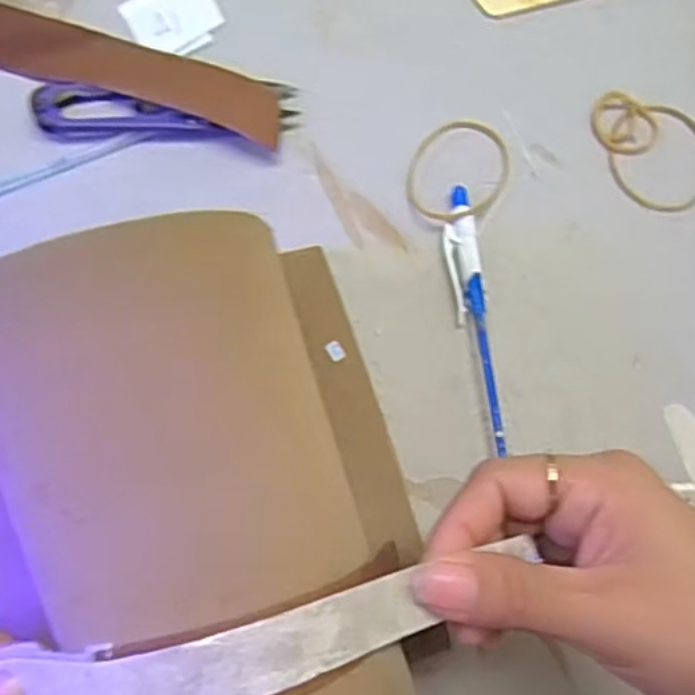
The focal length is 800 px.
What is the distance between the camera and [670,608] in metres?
0.221

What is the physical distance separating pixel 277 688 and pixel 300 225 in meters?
0.192

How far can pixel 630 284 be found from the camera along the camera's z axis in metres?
0.349

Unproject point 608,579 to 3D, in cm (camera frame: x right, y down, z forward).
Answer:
(7.4, 6.6, 22.5)

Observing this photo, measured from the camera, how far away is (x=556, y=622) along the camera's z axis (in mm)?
225

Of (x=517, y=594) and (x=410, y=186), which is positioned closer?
(x=517, y=594)

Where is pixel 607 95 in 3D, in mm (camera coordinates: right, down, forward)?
(113, -109, 348)

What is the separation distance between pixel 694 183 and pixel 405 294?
138 millimetres

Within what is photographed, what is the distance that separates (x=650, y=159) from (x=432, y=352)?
0.128m

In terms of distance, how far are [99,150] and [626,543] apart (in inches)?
9.64

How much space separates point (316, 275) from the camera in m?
0.320

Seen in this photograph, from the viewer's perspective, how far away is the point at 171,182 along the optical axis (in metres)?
0.326

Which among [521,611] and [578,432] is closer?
[521,611]

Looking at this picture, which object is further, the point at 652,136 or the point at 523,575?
the point at 652,136

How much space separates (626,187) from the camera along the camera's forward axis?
34.9cm

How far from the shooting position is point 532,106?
34.5 cm

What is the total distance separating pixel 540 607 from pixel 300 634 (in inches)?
2.77

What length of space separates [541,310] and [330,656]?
0.613 feet

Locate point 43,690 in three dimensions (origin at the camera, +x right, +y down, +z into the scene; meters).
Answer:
(-0.084, 0.095, 0.221)

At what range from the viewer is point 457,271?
334mm

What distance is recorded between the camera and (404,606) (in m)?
0.227
